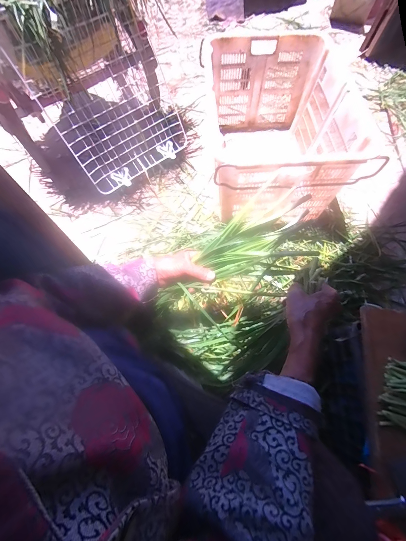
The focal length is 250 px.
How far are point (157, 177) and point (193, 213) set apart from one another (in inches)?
10.46

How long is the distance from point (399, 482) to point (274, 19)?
267.4 centimetres

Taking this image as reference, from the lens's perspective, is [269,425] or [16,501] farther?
[269,425]

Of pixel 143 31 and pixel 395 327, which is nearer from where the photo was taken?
pixel 395 327

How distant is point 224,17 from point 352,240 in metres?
2.077

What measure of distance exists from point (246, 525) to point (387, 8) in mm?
2304

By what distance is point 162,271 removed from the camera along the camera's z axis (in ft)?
1.482

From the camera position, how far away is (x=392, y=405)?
49.0cm

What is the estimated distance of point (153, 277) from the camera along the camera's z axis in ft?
1.477

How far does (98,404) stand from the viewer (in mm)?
212

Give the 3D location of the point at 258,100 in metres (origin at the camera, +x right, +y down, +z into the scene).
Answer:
(0.269, -0.824, 1.192)

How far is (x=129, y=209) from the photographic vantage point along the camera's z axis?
42.68 inches

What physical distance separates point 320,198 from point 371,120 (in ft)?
0.856

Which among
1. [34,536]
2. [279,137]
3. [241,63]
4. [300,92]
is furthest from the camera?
[279,137]

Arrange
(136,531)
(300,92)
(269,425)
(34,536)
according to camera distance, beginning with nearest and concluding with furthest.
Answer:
(34,536)
(136,531)
(269,425)
(300,92)

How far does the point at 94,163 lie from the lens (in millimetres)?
910

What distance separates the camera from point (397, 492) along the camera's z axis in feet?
1.465

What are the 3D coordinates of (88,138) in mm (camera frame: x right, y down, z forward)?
(-403, -462, 866)

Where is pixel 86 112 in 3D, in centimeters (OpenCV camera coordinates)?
(-39.7, -53.9, 84.1)

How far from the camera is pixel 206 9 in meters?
1.901

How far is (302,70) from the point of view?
108.9 cm

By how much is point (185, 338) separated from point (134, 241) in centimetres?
55.2

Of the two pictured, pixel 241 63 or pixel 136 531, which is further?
pixel 241 63
